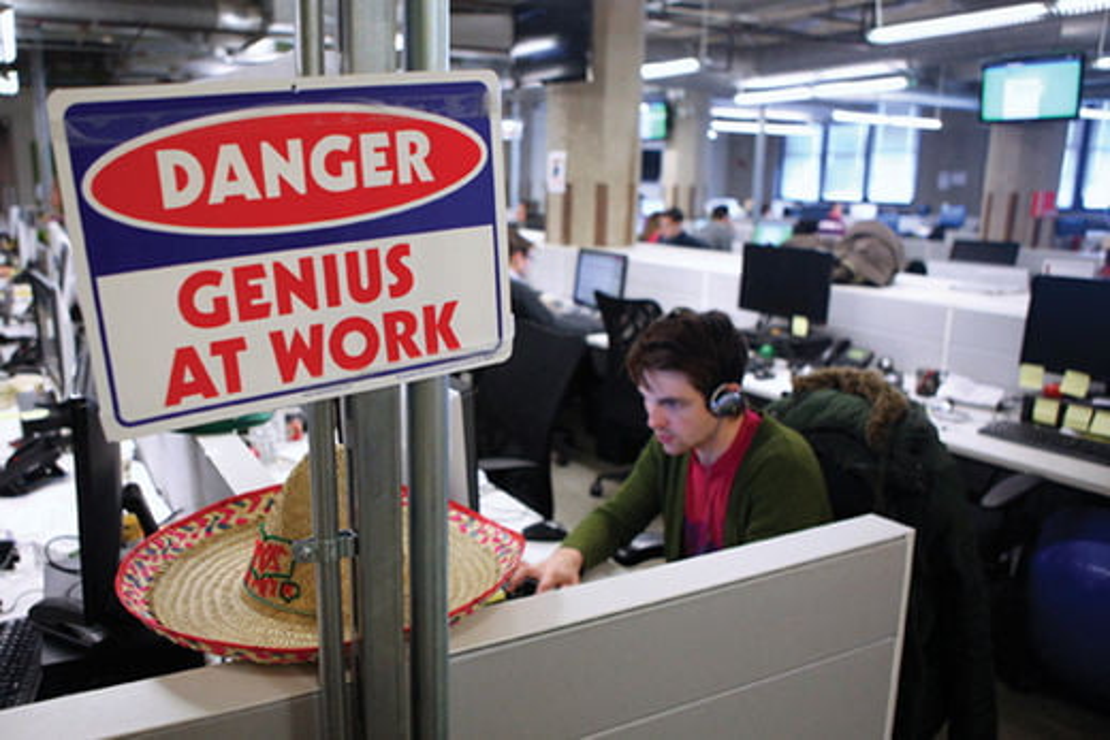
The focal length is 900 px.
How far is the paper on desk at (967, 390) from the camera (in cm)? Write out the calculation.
Edge pixels: (940, 384), (1002, 403)
Physical span ≈ 26.4 cm
Apparent span = √((1002 - 940)² + (403 - 384)²) = 65 px
Depth = focal length · physical span / apparent span = 900 · 26.4 / 65 = 365.5 cm
